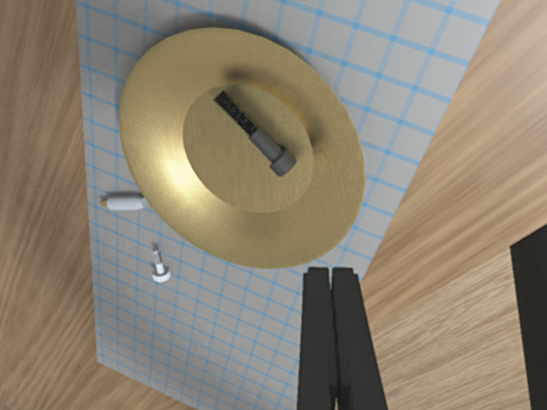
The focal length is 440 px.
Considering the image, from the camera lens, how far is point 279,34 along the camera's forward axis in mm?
240

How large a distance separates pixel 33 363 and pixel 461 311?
3.855 ft

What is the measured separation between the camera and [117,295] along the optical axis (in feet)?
1.42

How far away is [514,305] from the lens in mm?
1259

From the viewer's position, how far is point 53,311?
493 mm

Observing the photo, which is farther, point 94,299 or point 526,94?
point 94,299

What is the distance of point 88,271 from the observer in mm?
428

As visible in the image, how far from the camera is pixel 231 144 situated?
0.28 meters

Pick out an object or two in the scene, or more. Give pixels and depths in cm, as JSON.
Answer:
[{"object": "plug", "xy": [125, 203], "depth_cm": 34.1}, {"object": "plate", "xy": [219, 156], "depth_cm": 29.4}, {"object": "bolt", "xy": [257, 136], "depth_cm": 26.1}]

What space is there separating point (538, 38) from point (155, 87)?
0.21 m

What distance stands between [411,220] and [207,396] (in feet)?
1.06

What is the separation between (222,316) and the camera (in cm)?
39.3

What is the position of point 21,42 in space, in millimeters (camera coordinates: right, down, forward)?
(-172, -111, 307)

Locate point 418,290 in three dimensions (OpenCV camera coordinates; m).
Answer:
(0.101, 0.059, 0.301)

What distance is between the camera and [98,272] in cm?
42.3

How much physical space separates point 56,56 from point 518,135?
29.2cm
